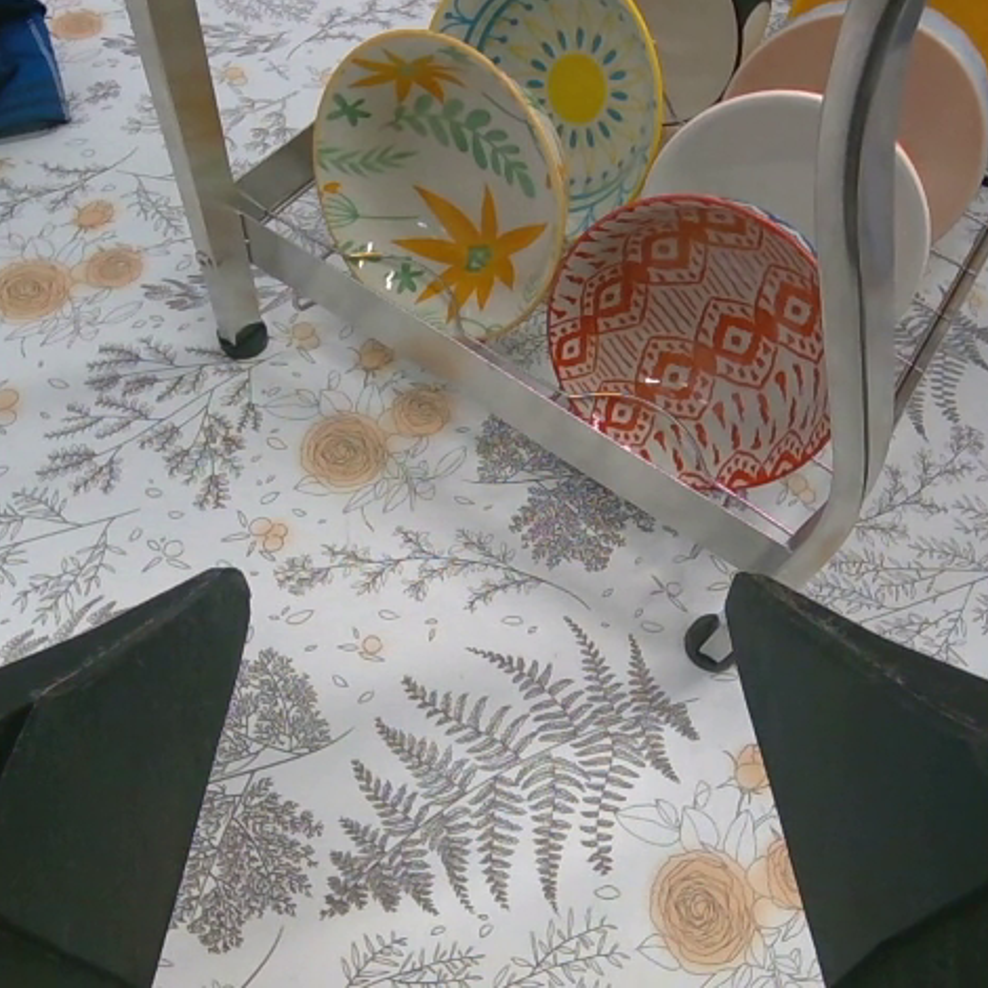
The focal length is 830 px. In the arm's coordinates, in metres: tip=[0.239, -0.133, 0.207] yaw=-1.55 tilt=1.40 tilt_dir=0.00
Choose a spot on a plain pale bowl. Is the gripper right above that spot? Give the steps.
Plain pale bowl: pixel (764, 158)
Spot straight below the gripper: (431, 787)
Offset right in the picture ≈ 0.110 m
Offset up in the picture ≈ 0.207 m
Picture right, in the arm's axes = (cos(yaw), sin(yaw)) = (cos(-1.55), sin(-1.55)) = (0.021, -1.000)
Picture up, in the arm's axes = (-sin(yaw), cos(yaw)) = (1.000, 0.021)
Move = offset right · picture right + offset up · picture up = 0.110 · (0.021, -1.000) + 0.207 · (1.000, 0.021) = (0.209, -0.106) m
New position = tip + move = (0.239, -0.133) + (0.209, -0.106) = (0.448, -0.239) m
Distance to move = √(0.209² + (-0.106)²) = 0.234 m
Lined up (within 0.02 m)? 0.234 ≥ 0.02, so no
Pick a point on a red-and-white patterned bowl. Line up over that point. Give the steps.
Red-and-white patterned bowl: pixel (690, 337)
Spot straight below the gripper: (431, 787)
Offset right in the picture ≈ 0.095 m
Offset up in the picture ≈ 0.166 m
Picture right, in the arm's axes = (cos(yaw), sin(yaw)) = (cos(-1.55), sin(-1.55)) = (0.021, -1.000)
Picture up, in the arm's axes = (-sin(yaw), cos(yaw)) = (1.000, 0.021)
Move = offset right · picture right + offset up · picture up = 0.095 · (0.021, -1.000) + 0.166 · (1.000, 0.021) = (0.168, -0.092) m
New position = tip + move = (0.239, -0.133) + (0.168, -0.092) = (0.407, -0.225) m
Distance to move = √(0.168² + (-0.092)²) = 0.192 m
Lined up to begin with (within 0.02 m)? 0.192 ≥ 0.02, so no
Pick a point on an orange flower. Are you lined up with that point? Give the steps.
Orange flower: pixel (476, 251)
Spot straight below the gripper: (431, 787)
Offset right in the picture ≈ 0.008 m
Offset up in the picture ≈ 0.218 m
Picture right, in the arm's axes = (cos(yaw), sin(yaw)) = (cos(-1.55), sin(-1.55)) = (0.021, -1.000)
Picture up, in the arm's axes = (-sin(yaw), cos(yaw)) = (1.000, 0.021)
Move = offset right · picture right + offset up · picture up = 0.008 · (0.021, -1.000) + 0.218 · (1.000, 0.021) = (0.218, -0.003) m
New position = tip + move = (0.239, -0.133) + (0.218, -0.003) = (0.457, -0.136) m
Distance to move = √(0.218² + (-0.003)²) = 0.218 m
Lined up (within 0.02 m)? 0.218 ≥ 0.02, so no
